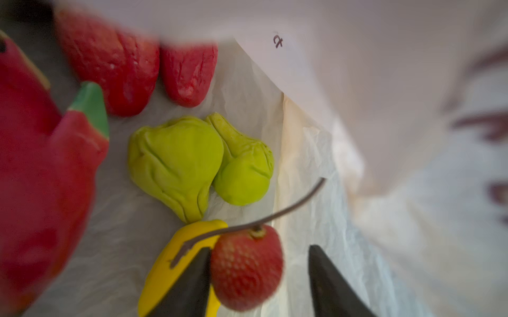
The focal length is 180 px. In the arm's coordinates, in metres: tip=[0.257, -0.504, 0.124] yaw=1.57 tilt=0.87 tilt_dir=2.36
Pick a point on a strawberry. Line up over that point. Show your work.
Strawberry: at (247, 269)
Spot straight below the gripper: (255, 259)
Error right in the image ≈ -0.013 m
Error up in the image ≈ 0.003 m
Image right, in the arm's axes = (cos(yaw), sin(yaw)) = (cos(1.57), sin(1.57)) = (0.001, 1.000)
Image up, in the arm's axes = (-sin(yaw), cos(yaw)) = (-1.000, 0.001)
Move = error right · image right + error up · image up = -0.013 · (0.001, 1.000) + 0.003 · (-1.000, 0.001) = (-0.003, -0.013) m
Goal = tip + move = (0.257, -0.504) + (-0.003, -0.013) = (0.254, -0.517) m
Length of the move = √((-0.003)² + (-0.013)²) = 0.013 m
Already lined up (within 0.02 m)? 0.013 < 0.02, so yes
